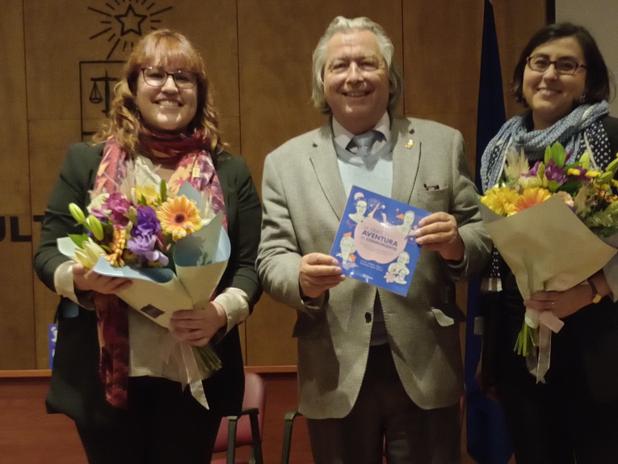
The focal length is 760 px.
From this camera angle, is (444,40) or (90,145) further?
(444,40)

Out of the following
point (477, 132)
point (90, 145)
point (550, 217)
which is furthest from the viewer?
point (477, 132)

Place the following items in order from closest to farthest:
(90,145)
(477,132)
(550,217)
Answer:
(550,217) → (90,145) → (477,132)

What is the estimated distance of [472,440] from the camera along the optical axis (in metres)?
3.68

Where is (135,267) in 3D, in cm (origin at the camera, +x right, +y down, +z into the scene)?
(-39, 8, 174)

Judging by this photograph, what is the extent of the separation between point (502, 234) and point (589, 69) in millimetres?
587

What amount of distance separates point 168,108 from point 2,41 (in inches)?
104

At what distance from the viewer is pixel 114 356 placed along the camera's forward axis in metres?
1.83

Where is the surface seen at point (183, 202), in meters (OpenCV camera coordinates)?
(-0.28, -0.07, 1.73)

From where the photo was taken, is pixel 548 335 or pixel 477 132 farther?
pixel 477 132

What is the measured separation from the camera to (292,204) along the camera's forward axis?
197 cm

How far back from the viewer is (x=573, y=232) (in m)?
1.70

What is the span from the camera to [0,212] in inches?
165

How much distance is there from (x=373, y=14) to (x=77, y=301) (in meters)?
2.79

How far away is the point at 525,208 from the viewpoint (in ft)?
5.59

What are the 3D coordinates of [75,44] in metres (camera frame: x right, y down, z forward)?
(-1.23, -0.99, 4.16)

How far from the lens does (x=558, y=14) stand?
398cm

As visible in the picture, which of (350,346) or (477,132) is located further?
(477,132)

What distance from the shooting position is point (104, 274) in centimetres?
170

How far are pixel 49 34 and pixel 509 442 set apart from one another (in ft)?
10.4

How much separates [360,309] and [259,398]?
1.71 meters

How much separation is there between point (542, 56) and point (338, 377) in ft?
3.27

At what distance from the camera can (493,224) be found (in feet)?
5.77
